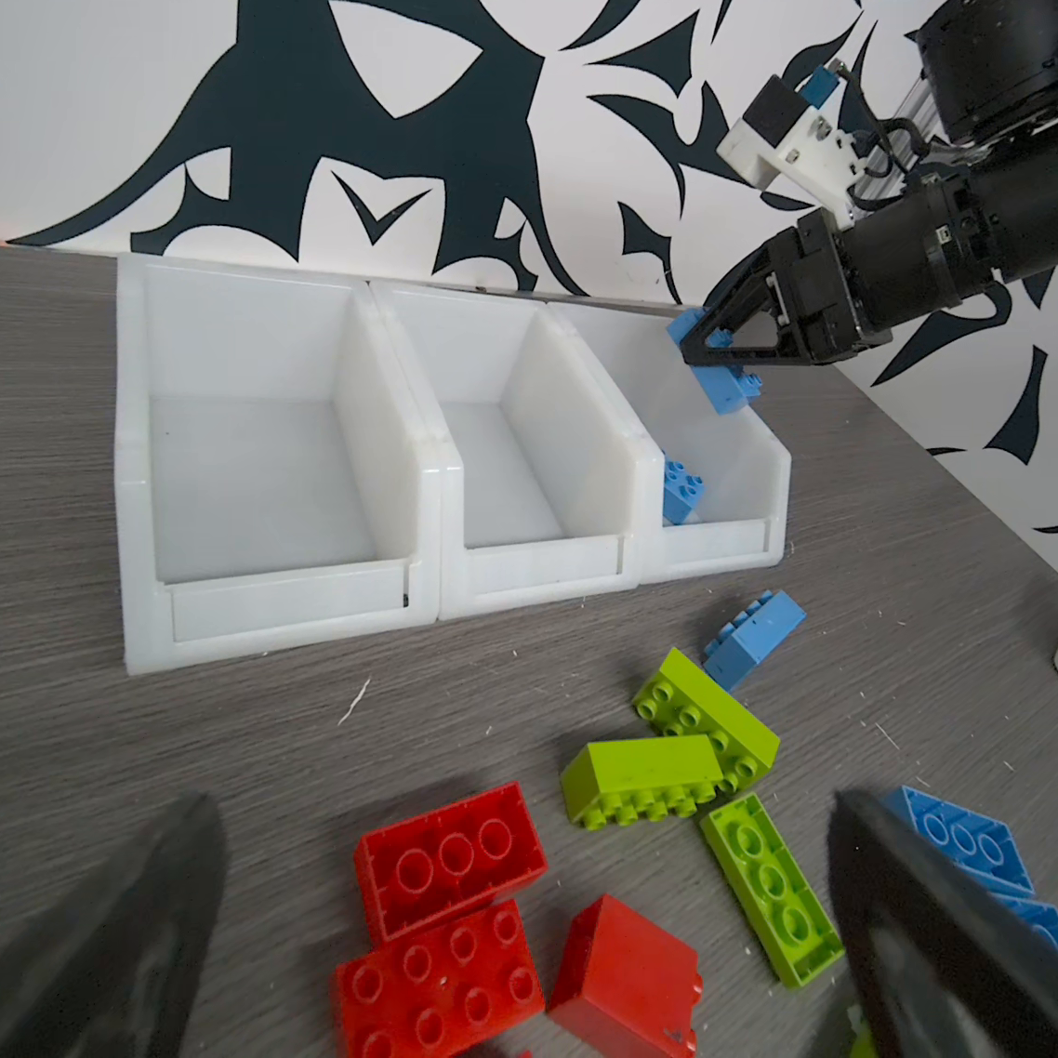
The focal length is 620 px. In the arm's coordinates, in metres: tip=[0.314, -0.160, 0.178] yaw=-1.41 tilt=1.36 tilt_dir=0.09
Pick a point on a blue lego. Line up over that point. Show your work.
Blue lego: at (724, 391)
Where the gripper would land: below the picture
Gap right in the picture ≈ 0.161 m
Gap up in the picture ≈ 0.290 m
Picture right, in the arm's axes = (cos(yaw), sin(yaw)) = (cos(-1.41), sin(-1.41)) = (0.160, -0.987)
Picture up, in the arm's axes = (-sin(yaw), cos(yaw)) = (0.987, 0.160)
Move = gap right * picture right + gap up * picture up = 0.161 * (0.160, -0.987) + 0.290 * (0.987, 0.160) = (0.312, -0.113) m
Goal = tip + move = (0.314, -0.160) + (0.312, -0.113) = (0.626, -0.273) m
Distance to move = sqrt(0.312^2 + (-0.113)^2) = 0.332 m
Lined up before the move (within 0.02 m)? 0.332 >= 0.02, so no
